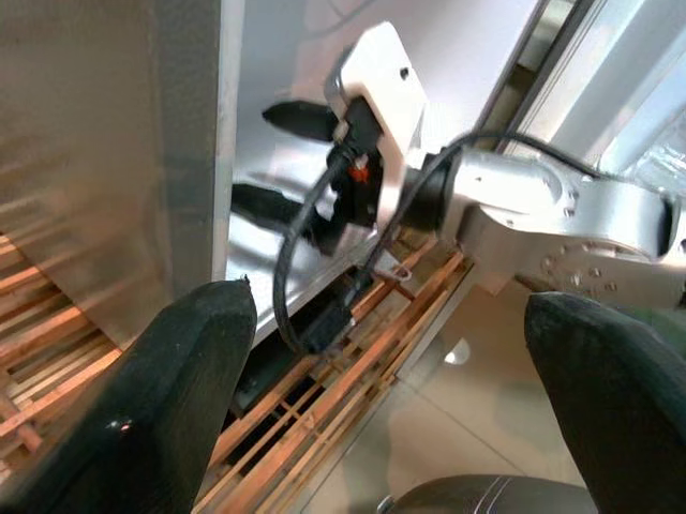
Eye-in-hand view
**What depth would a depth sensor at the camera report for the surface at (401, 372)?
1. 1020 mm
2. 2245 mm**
1. 1020 mm

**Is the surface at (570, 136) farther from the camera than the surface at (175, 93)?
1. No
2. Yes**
2. Yes

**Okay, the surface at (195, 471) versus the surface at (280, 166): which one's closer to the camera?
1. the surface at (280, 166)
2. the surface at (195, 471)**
2. the surface at (195, 471)

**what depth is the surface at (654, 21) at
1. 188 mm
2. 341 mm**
2. 341 mm

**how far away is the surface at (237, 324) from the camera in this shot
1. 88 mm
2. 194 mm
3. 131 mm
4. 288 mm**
1. 88 mm

